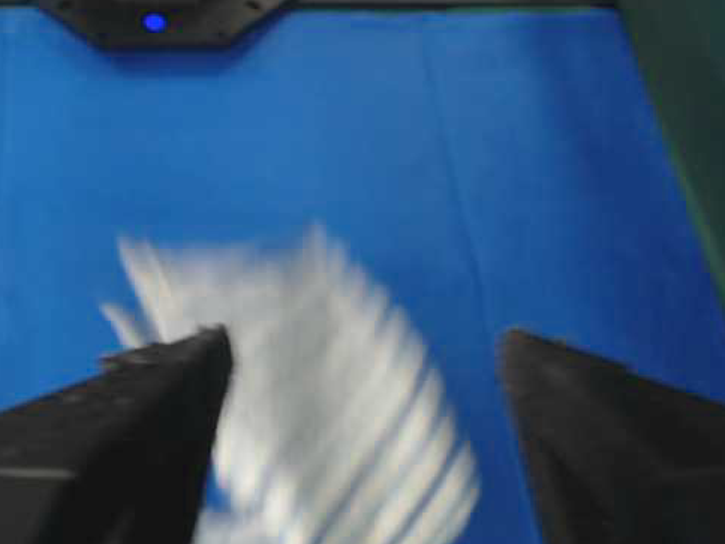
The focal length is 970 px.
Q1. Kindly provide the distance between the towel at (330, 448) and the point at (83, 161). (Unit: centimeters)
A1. 24.4 cm

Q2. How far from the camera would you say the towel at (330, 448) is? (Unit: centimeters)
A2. 50.3 cm

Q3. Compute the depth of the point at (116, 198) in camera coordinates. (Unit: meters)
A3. 0.590 m

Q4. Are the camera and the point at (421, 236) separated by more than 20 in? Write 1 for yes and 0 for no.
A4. 1

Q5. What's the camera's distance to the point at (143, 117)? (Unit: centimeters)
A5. 62.7 cm

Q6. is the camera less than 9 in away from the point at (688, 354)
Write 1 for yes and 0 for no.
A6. 0

